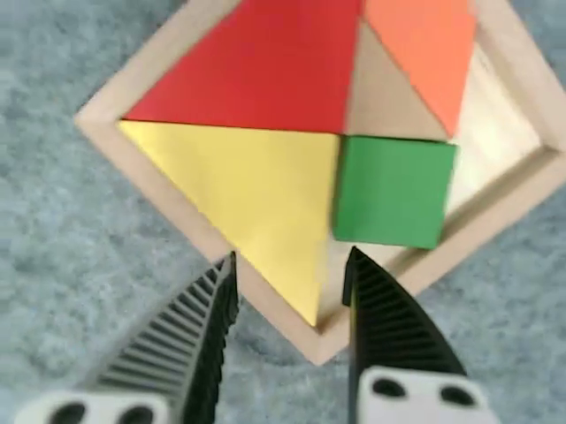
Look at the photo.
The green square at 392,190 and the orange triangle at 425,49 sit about 4.4 cm from each other.
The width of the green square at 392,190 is 3.7 cm.
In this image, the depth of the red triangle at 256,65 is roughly 12.3 cm.
